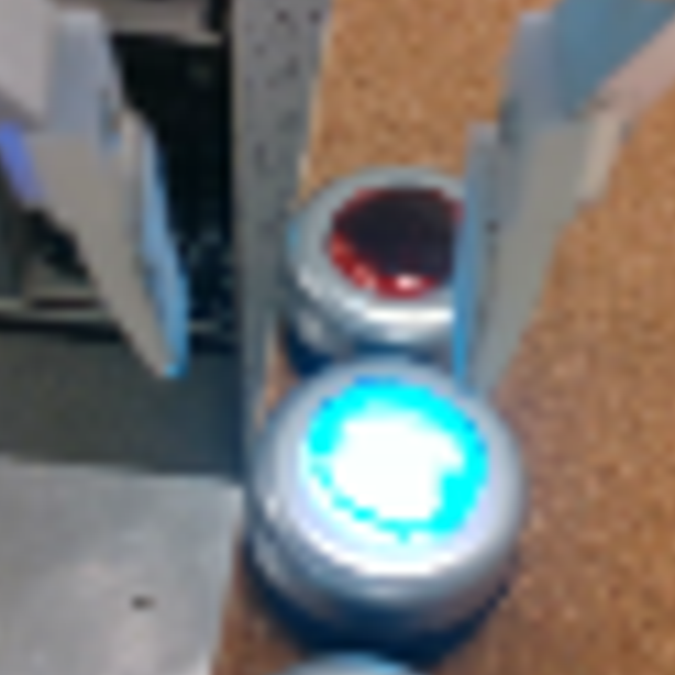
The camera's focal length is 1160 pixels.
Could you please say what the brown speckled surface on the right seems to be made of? It seems to be made of cork or pressed wood.
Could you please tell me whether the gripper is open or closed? The gripper is open.
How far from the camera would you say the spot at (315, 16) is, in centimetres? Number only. 121.1
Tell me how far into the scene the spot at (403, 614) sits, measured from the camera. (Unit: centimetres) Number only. 26.2
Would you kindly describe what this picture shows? Two gripper fingers are held apart above a brown speckled surface, where a round silver-rimmed button glowing bright cyan sits in front of a similar one with a dark red top.
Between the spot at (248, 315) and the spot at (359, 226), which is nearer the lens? spot at (359, 226)
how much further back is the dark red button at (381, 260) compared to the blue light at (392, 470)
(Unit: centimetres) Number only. 4.4
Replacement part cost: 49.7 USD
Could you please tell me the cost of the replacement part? The replacement part costs 49.7 USD.
